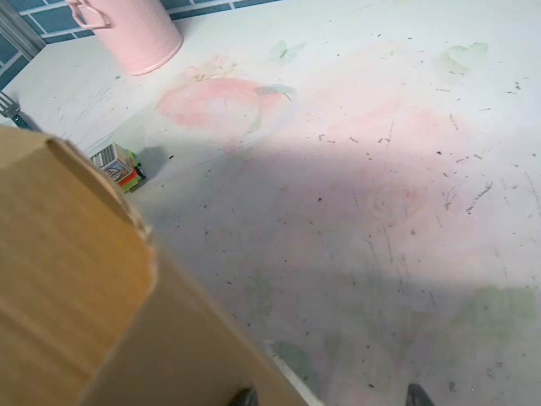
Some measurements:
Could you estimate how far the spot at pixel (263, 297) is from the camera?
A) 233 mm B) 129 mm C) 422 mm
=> A) 233 mm
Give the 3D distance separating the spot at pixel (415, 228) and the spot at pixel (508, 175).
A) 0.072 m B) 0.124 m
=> A) 0.072 m
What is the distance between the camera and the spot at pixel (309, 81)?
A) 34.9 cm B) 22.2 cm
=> A) 34.9 cm
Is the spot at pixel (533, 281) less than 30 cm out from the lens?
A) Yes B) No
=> A) Yes
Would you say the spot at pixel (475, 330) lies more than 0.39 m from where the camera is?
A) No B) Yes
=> A) No
